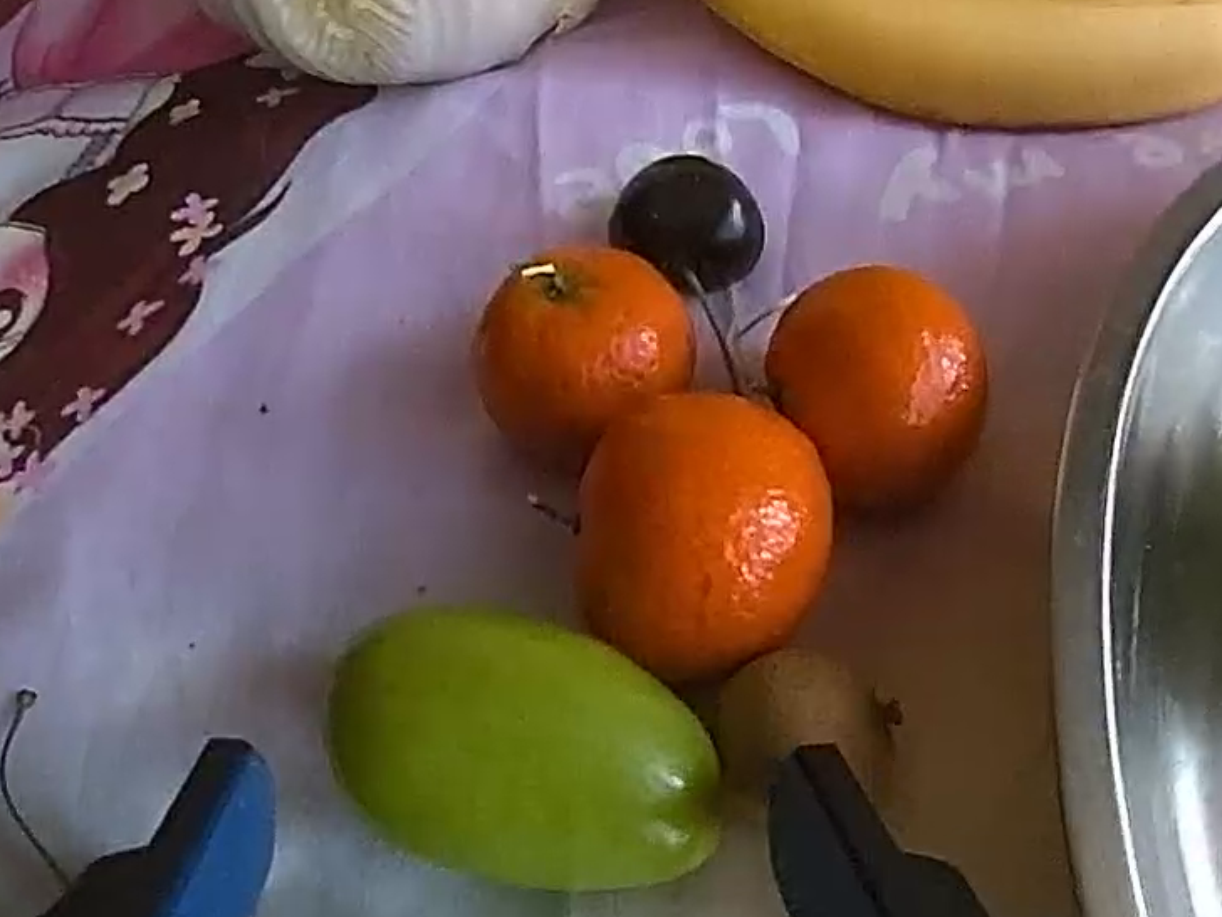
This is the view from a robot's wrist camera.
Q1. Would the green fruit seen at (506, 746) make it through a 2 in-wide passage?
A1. yes

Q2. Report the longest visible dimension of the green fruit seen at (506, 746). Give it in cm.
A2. It's 5.2 cm long.

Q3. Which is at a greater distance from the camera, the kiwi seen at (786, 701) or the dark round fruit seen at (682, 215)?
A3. Farther: the dark round fruit

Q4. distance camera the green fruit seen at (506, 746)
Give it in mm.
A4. Around 125 mm.

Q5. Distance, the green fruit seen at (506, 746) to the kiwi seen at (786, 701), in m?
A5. ~0.037 m

